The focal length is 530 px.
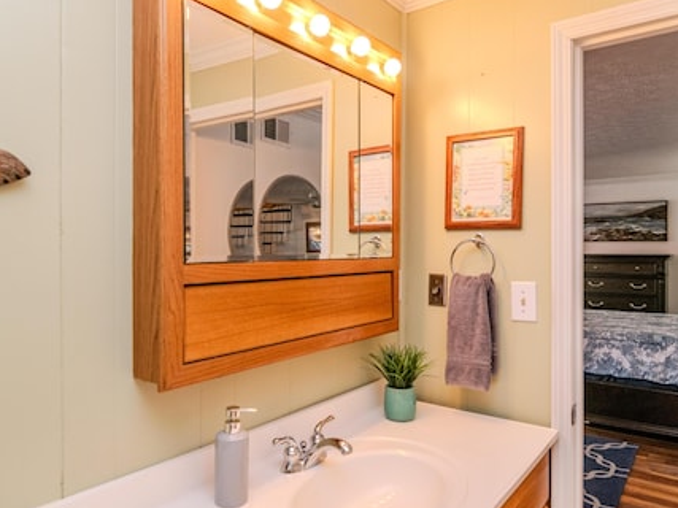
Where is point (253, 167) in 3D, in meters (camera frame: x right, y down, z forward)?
(-0.20, -0.20, 1.23)

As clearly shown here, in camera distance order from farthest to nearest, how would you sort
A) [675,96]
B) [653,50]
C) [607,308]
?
[607,308], [675,96], [653,50]

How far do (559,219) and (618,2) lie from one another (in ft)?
2.01

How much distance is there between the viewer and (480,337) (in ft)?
5.33

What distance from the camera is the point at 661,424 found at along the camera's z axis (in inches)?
144

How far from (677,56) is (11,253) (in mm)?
3217

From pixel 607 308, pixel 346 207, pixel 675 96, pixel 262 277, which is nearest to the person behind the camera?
pixel 262 277

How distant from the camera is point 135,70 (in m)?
1.02

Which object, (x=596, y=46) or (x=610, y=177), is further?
(x=610, y=177)

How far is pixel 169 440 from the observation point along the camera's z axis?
1.08 m

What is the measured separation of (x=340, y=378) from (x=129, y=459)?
72cm

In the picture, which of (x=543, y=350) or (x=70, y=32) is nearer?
(x=70, y=32)

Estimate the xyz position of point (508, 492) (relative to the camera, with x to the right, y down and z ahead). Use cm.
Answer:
(38, 54, 117)

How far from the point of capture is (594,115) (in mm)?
3928

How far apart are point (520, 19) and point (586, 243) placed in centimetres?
535

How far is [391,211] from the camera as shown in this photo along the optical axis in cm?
169

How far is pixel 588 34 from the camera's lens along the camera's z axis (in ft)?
5.04

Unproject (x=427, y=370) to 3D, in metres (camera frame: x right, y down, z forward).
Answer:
(0.31, 0.41, 1.82)

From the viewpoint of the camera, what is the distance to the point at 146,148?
1.00 m

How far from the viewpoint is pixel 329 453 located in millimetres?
1379

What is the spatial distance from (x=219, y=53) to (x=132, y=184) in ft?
1.15

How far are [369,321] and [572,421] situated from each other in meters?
0.68
